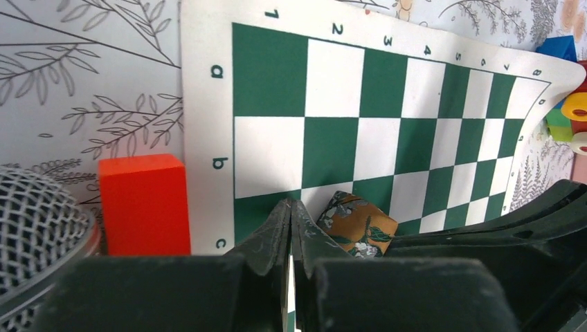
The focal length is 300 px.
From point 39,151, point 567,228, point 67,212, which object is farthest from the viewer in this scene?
point 567,228

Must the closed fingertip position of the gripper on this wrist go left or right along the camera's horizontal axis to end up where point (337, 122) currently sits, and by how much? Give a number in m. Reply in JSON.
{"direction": "right", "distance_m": 0.025}

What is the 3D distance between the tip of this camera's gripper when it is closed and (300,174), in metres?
0.02

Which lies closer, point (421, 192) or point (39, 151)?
point (39, 151)

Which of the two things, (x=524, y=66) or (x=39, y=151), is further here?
(x=524, y=66)

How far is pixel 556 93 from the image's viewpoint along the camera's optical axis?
10.70 inches

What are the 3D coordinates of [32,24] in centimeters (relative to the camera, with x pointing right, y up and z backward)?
(-7.8, 4.3, -8.7)

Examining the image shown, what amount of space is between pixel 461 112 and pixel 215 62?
19.1 centimetres

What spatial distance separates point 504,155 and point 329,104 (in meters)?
0.23

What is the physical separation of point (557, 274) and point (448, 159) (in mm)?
104

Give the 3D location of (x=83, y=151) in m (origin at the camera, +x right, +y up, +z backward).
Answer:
(-0.072, 0.006, -0.100)

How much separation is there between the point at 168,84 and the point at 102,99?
0.02 m

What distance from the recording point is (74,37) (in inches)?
3.66

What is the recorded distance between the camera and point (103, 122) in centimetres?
10.2

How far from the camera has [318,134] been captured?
0.15m

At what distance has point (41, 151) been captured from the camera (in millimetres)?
94

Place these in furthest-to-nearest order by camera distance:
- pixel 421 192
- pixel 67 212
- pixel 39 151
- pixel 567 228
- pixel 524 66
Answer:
pixel 524 66, pixel 421 192, pixel 567 228, pixel 39 151, pixel 67 212

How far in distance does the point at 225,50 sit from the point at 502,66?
0.24 metres

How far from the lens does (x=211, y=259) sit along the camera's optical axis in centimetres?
3.4

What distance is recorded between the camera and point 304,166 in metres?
0.15

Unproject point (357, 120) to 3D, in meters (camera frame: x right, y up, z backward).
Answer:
(0.035, 0.028, -0.167)

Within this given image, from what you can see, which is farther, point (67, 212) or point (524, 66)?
point (524, 66)

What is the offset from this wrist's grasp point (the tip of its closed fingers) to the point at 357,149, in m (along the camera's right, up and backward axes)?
(0.038, 0.030, -0.022)

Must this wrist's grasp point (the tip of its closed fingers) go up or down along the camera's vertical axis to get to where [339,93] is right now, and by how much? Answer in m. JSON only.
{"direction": "up", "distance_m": 0.059}

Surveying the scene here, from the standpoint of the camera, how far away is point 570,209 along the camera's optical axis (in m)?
0.15

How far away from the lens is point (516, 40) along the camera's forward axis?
25.0 cm

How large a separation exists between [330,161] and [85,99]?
11.2 cm
